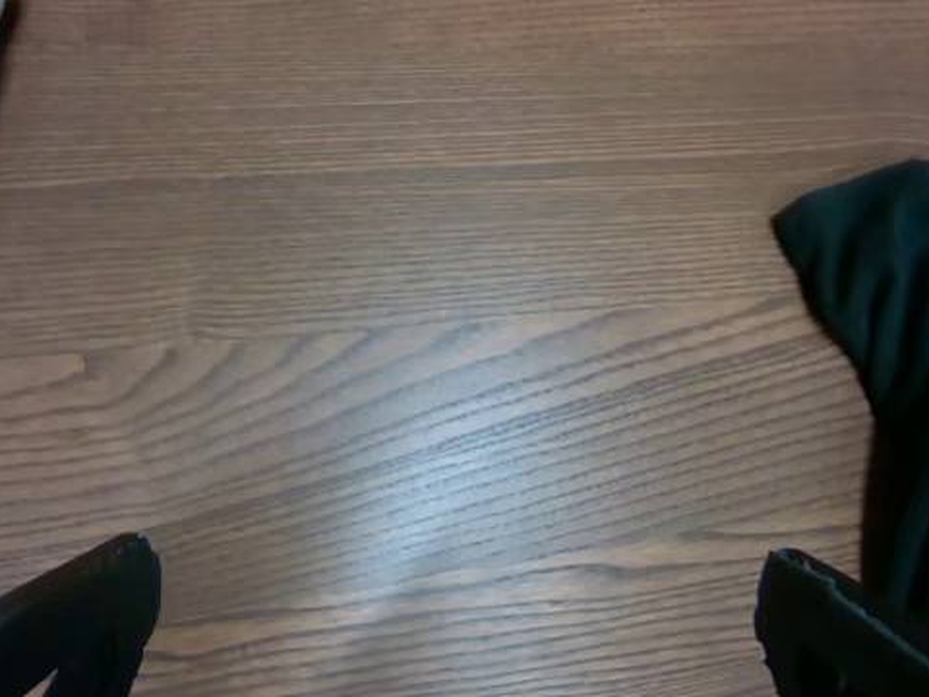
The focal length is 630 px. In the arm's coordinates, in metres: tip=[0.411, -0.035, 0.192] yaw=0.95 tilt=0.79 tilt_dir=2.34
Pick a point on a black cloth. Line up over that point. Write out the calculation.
Black cloth: at (922, 242)
Going straight down, the gripper lands at: (380, 563)
Offset right in the picture ≈ 0.302 m
Offset up in the picture ≈ 0.177 m
Picture right, in the arm's axes = (cos(yaw), sin(yaw)) = (cos(0.95), sin(0.95)) = (0.582, 0.813)
Picture up, in the arm's axes = (-sin(yaw), cos(yaw)) = (-0.813, 0.582)
Move = offset right × picture right + offset up × picture up = 0.302 × (0.582, 0.813) + 0.177 × (-0.813, 0.582) = (0.032, 0.349) m
Goal = tip + move = (0.411, -0.035) + (0.032, 0.349) = (0.443, 0.314) m
Distance to move = √(0.032² + 0.349²) = 0.350 m
Lined up to begin with (within 0.02 m)? 0.350 ≥ 0.02, so no
